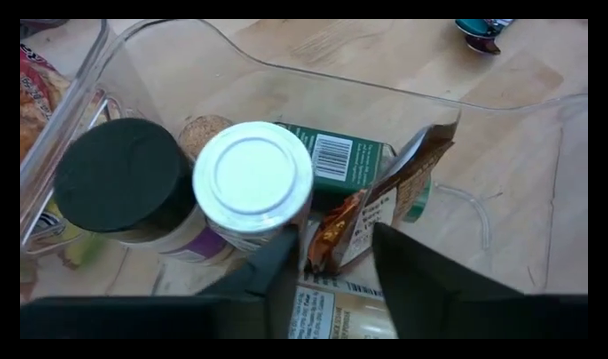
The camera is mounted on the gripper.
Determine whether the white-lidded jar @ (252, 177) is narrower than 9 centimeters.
Yes.
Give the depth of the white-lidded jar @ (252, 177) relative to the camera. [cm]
10.9 centimeters.
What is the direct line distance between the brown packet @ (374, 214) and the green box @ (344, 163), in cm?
6.3 centimeters.
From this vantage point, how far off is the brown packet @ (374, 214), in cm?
12.6 centimeters.
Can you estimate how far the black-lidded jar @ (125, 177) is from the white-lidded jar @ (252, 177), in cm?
4.6 centimeters.
